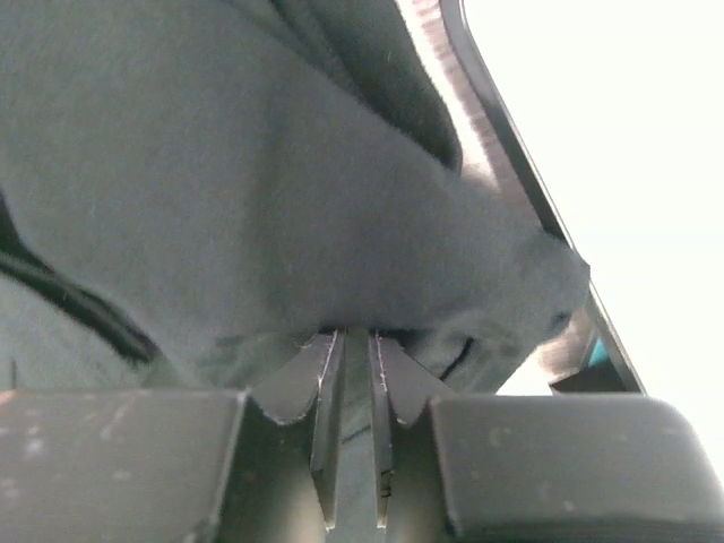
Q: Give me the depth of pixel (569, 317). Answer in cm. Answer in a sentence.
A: Measured from the camera, pixel (569, 317) is 12.8 cm away.
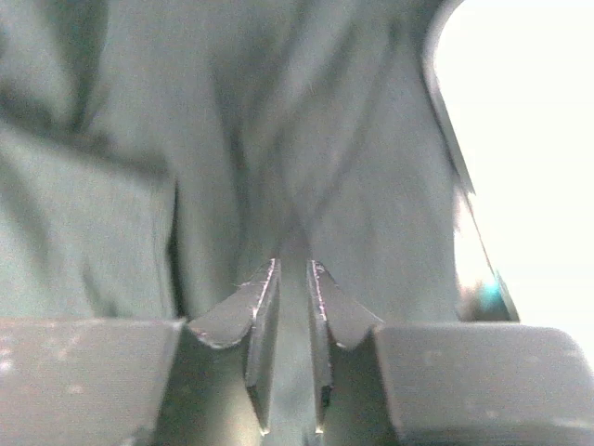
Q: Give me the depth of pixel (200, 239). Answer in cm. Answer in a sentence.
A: Measured from the camera, pixel (200, 239) is 17.1 cm away.
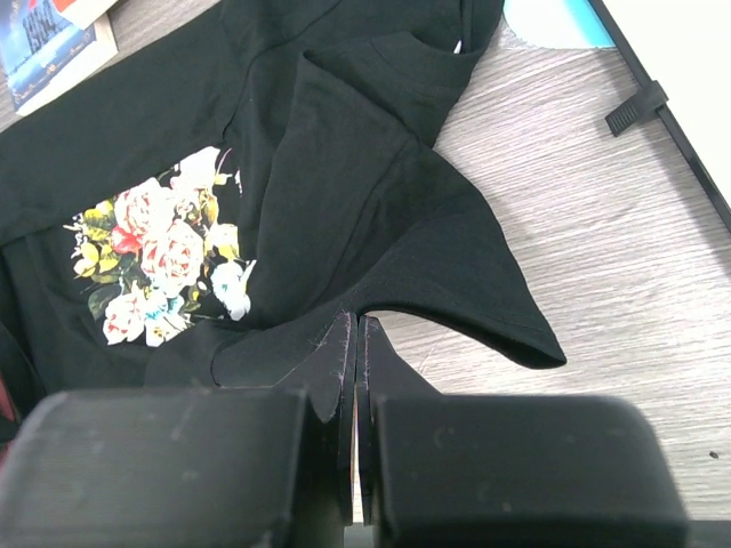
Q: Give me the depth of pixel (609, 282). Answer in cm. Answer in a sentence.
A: Measured from the camera, pixel (609, 282) is 26.8 cm away.
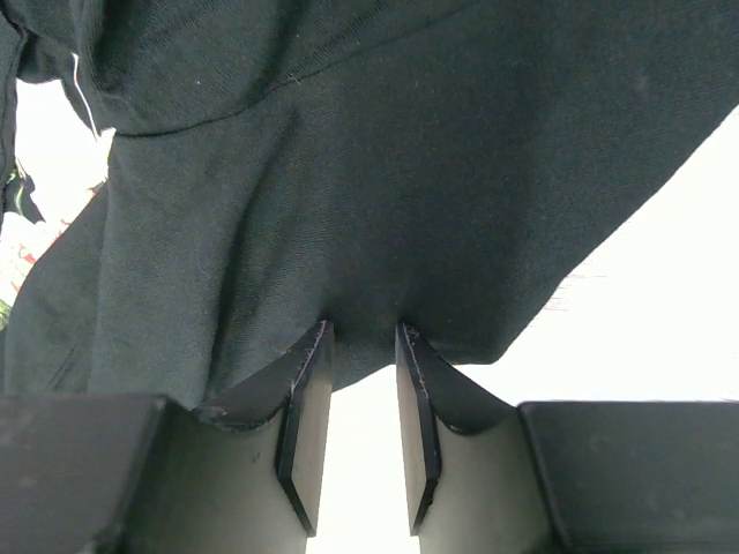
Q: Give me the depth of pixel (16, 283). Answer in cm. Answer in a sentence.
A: Measured from the camera, pixel (16, 283) is 21.5 cm away.
